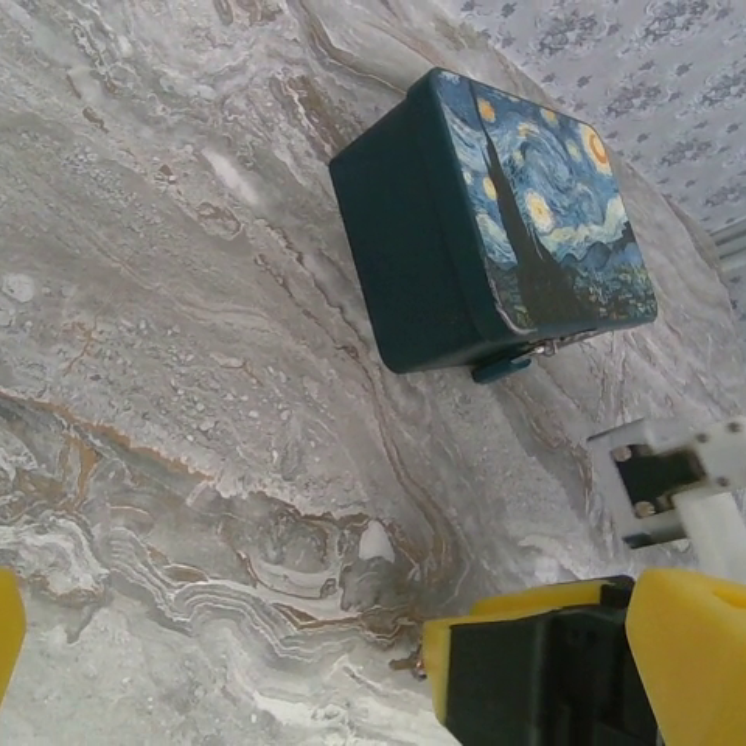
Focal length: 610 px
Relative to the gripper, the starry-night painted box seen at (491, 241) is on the right.
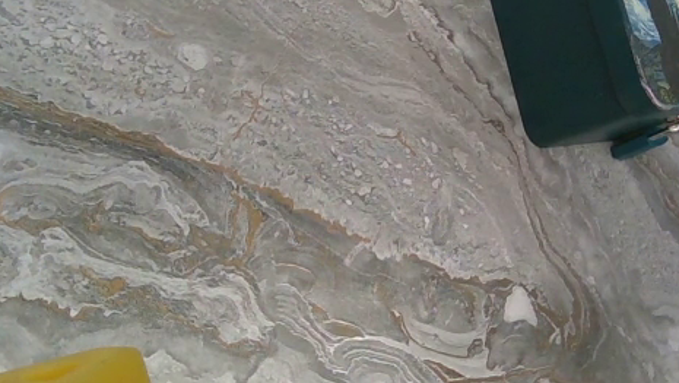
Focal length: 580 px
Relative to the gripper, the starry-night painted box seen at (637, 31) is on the right.
